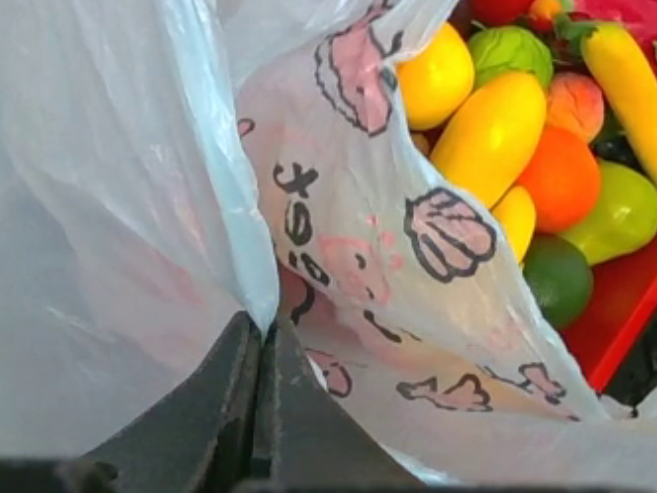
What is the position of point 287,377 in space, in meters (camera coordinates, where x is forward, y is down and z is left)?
(0.109, 0.018, 0.006)

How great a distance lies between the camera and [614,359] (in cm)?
51.1

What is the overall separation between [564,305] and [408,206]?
0.927ft

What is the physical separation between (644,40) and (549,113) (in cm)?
9.4

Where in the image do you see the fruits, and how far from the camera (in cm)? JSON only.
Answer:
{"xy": [519, 139], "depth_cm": 49.9}

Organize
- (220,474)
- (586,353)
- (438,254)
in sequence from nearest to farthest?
(220,474)
(438,254)
(586,353)

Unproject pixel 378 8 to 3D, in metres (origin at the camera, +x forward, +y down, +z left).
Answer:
(0.240, -0.074, -0.015)

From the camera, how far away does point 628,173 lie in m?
0.59

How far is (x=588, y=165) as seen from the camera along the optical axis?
0.55 meters

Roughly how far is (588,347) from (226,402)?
46.1 cm

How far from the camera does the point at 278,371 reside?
0.11 m

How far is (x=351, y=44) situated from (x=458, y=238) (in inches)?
3.16

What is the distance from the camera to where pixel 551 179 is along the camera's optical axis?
0.54 m

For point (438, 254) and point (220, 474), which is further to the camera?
point (438, 254)

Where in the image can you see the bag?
(26, 96)

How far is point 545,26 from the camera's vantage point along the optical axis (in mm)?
566

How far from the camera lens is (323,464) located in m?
0.08

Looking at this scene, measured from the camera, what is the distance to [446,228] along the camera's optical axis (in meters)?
0.28
